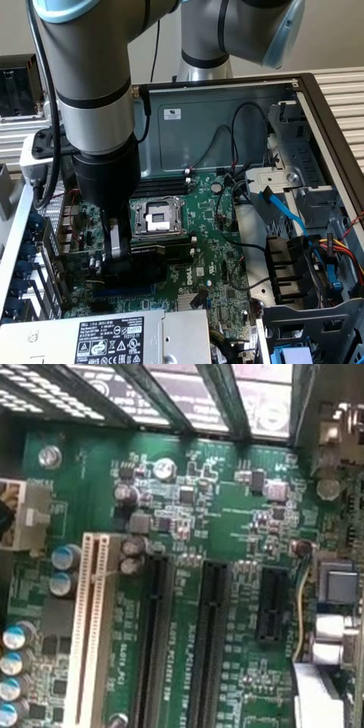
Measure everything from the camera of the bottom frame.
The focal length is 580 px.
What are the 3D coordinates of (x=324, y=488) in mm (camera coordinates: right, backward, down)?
(50, -199, -20)

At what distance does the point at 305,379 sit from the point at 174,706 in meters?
0.133

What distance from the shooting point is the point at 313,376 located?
11.3cm

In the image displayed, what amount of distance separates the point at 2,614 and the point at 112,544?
52mm

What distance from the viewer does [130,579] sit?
210mm

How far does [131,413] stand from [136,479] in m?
0.029

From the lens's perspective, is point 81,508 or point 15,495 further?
point 81,508

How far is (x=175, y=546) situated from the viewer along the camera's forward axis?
0.209 metres

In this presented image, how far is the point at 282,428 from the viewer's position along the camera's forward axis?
199 mm

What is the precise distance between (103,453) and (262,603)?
0.256ft

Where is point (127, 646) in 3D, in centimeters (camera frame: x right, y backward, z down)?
(-1.9, -21.2, 3.6)

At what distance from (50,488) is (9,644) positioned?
5.7 centimetres

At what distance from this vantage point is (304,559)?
20.1cm

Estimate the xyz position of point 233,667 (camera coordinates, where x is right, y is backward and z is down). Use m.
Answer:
(0.019, -0.206, 0.043)

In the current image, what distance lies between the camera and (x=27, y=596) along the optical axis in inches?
8.58

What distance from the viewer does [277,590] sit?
20.0 cm

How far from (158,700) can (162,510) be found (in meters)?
0.068

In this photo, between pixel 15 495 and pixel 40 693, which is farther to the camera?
pixel 40 693

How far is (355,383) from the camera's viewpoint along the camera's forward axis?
11.3 centimetres

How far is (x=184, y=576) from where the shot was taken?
0.209 meters
